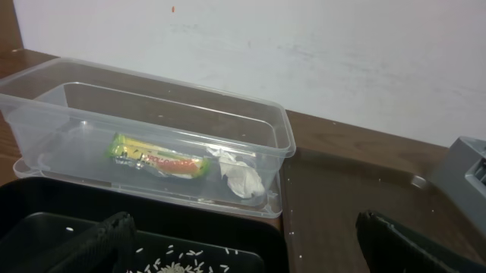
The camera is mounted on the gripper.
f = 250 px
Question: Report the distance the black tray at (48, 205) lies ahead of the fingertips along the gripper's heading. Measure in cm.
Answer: 12.2 cm.

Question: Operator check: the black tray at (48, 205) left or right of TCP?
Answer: Left.

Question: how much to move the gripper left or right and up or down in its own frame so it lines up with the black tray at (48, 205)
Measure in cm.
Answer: Left 20.0 cm; down 10.0 cm.

